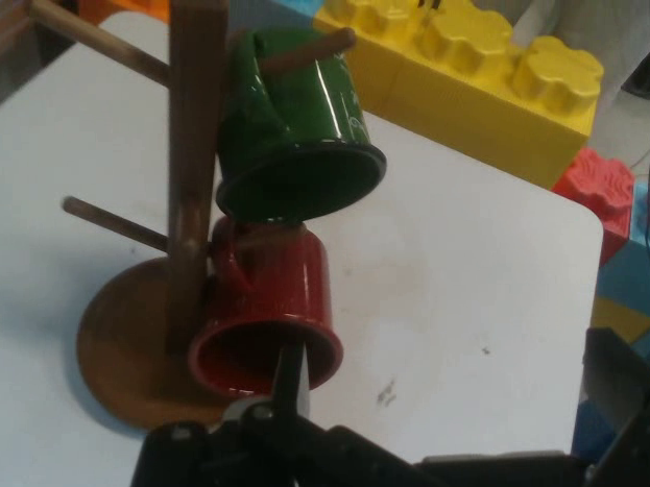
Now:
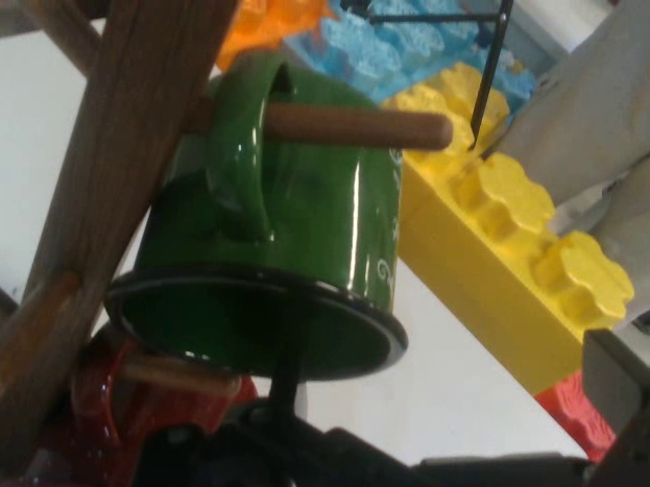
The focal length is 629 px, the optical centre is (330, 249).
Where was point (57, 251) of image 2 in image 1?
[181, 185]
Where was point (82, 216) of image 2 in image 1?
[188, 159]
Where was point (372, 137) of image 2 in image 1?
[315, 55]
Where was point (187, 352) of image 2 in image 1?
[268, 219]
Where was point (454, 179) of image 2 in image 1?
[416, 38]
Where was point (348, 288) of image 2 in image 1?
[339, 138]
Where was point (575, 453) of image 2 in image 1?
[577, 211]
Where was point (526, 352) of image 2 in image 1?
[531, 157]
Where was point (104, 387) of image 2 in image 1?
[231, 260]
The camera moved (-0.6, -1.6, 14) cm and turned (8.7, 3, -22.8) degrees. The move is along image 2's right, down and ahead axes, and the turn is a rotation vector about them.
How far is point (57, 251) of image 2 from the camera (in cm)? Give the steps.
In image 1: (181, 185)
Lens distortion: small
Corrected for the turn = (181, 185) rotated by (-8.7, -3, 22.8) degrees = (166, 219)
Parallax in x = 166 - 57 = 109 px
Pixels from centre = 166 - 330 = -164 px
Depth = (focal length * move right - pixels from centre * move ahead) / parallax = (629 * (-0.6) - (-164) * 14) / 109 = (-377.4 - (-2296)) / 109 = 1918.6 / 109 = 17.6 cm
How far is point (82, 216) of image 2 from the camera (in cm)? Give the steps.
In image 1: (188, 159)
Lens distortion: small
Corrected for the turn = (188, 159) rotated by (-8.7, -3, 22.8) degrees = (184, 198)
Parallax in x = 184 - 82 = 102 px
Pixels from centre = 184 - 330 = -146 px
Depth = (focal length * move right - pixels from centre * move ahead) / parallax = (629 * (-0.6) - (-146) * 14) / 102 = (-377.4 - (-2044)) / 102 = 1666.6 / 102 = 16.3 cm
